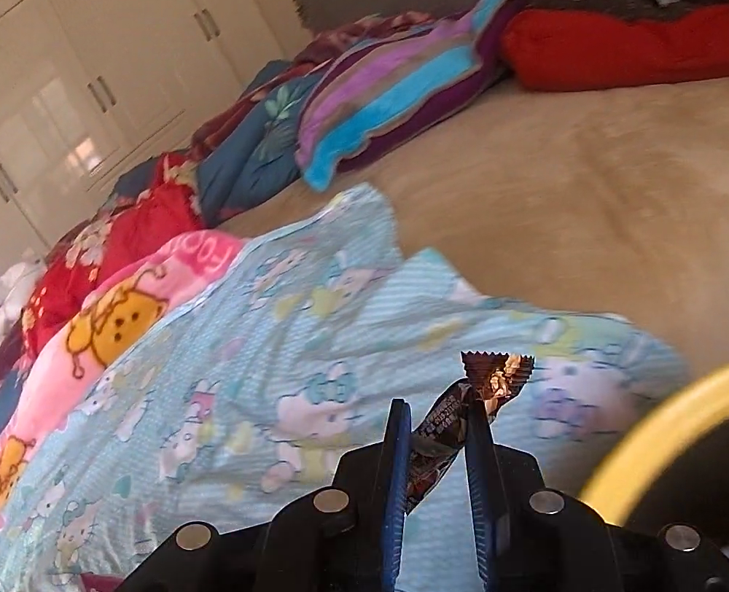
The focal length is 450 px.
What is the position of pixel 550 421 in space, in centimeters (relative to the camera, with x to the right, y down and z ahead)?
(10.8, 7.5, 24.2)

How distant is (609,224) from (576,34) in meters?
0.400

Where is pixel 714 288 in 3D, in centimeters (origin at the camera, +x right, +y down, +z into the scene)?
(28.8, -0.8, 28.8)

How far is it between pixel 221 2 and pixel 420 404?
3.110 meters

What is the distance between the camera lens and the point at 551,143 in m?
0.504

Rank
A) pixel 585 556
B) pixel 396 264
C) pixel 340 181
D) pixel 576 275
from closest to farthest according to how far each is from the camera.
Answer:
pixel 585 556
pixel 576 275
pixel 396 264
pixel 340 181

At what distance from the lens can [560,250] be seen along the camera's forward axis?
1.144ft

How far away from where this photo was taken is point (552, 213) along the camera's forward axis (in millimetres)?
392

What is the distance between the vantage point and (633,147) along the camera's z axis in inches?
16.19

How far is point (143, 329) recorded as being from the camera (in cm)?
64.7

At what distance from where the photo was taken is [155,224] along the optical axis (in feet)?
2.741

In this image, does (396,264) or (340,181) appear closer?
(396,264)

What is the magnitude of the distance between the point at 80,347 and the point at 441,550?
2.107 ft

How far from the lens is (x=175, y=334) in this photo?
1.922 ft

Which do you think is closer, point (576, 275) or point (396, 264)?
point (576, 275)

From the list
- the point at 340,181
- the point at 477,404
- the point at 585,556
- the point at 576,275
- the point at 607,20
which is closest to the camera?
the point at 585,556

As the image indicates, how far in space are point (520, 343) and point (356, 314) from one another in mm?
150

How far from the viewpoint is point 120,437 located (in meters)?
0.466

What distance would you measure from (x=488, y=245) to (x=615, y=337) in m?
0.166

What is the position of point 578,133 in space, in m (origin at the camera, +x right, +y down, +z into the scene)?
(0.264, -0.211, 0.495)

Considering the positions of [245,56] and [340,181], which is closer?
[340,181]

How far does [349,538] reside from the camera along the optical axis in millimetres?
74

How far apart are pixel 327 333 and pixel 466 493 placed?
0.671 feet
